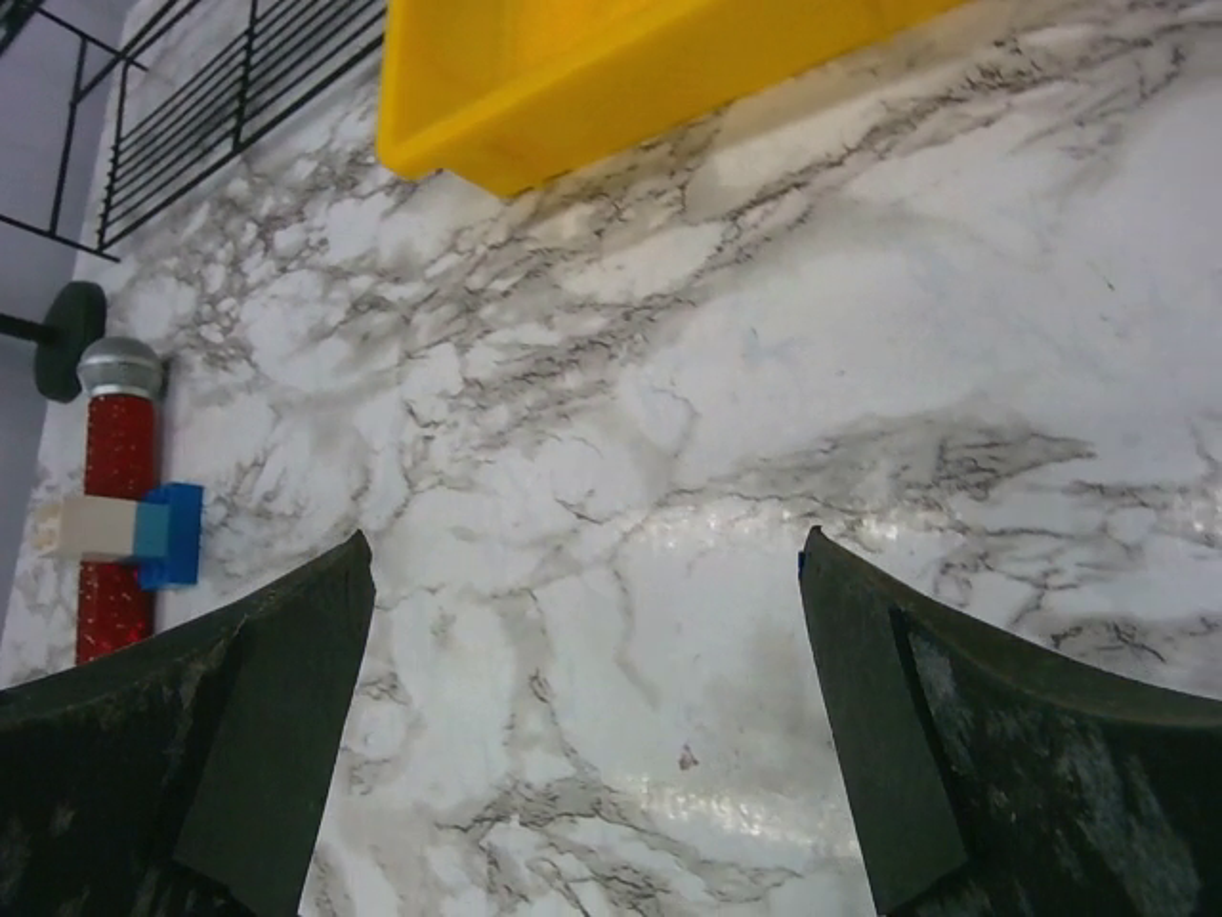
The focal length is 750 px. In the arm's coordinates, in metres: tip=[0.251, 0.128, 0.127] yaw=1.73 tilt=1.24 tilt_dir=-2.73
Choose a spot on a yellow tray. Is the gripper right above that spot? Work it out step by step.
Yellow tray: pixel (506, 94)
Spot straight below the gripper: (806, 603)
Error right in the picture ≈ -0.068 m
Error up in the picture ≈ 0.181 m
Picture right, in the arm's axes = (cos(yaw), sin(yaw)) = (cos(1.73), sin(1.73)) = (-0.159, 0.987)
Picture up, in the arm's axes = (-sin(yaw), cos(yaw)) = (-0.987, -0.159)
Move = error right * picture right + error up * picture up = -0.068 * (-0.159, 0.987) + 0.181 * (-0.987, -0.159) = (-0.168, -0.096) m
Goal = tip + move = (0.251, 0.128) + (-0.168, -0.096) = (0.083, 0.032) m
Length of the move = sqrt((-0.168)^2 + (-0.096)^2) = 0.193 m
Lined up (within 0.02 m)? 0.193 >= 0.02, so no
